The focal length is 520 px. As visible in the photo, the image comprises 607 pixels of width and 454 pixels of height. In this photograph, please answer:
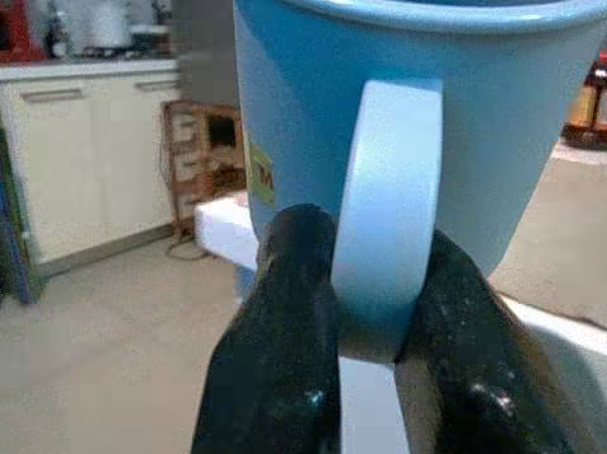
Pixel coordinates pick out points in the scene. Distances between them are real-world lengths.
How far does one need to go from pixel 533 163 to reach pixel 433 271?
60 millimetres

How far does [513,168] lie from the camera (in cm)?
11.3

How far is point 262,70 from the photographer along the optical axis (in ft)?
0.348

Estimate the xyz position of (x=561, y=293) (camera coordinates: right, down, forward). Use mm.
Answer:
(113, 29, 223)

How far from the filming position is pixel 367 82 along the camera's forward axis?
0.089m

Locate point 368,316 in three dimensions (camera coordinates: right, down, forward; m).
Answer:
(0.009, 0.013, 0.073)

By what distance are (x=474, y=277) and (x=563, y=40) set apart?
0.158 ft

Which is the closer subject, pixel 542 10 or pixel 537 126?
pixel 542 10

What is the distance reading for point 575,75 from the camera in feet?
0.328

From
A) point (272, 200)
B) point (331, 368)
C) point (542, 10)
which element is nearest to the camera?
point (331, 368)

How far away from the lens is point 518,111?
0.097 meters

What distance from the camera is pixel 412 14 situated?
0.255ft

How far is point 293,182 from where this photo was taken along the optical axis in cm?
12.2

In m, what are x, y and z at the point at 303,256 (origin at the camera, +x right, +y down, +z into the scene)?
(0.000, 0.004, 0.076)

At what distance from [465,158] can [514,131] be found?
1.1cm

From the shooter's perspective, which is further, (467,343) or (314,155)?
(314,155)

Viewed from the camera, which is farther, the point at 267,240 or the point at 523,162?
the point at 523,162

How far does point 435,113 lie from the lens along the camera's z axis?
0.261 feet

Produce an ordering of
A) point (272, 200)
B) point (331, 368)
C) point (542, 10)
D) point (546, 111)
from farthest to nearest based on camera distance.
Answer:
point (272, 200)
point (546, 111)
point (542, 10)
point (331, 368)

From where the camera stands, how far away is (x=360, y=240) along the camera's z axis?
0.070 metres

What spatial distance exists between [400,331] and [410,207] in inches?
0.71

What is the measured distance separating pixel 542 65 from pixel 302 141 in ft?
0.161
